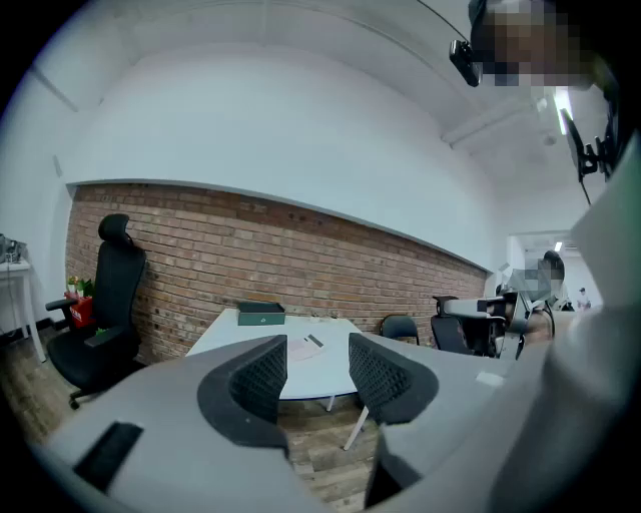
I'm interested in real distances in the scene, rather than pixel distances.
straight-line distance point (x=436, y=243) to point (x=336, y=351): 122.0 centimeters
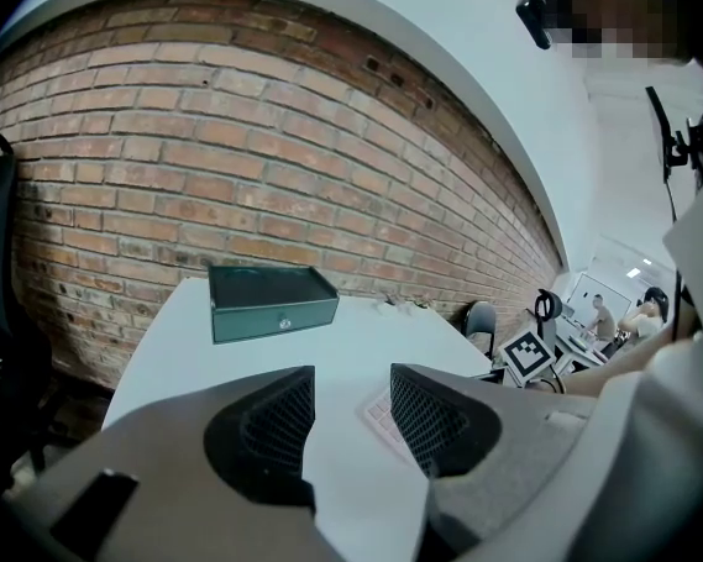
straight-line distance point (x=477, y=260) to the calculator at (x=379, y=416): 84.7 centimeters
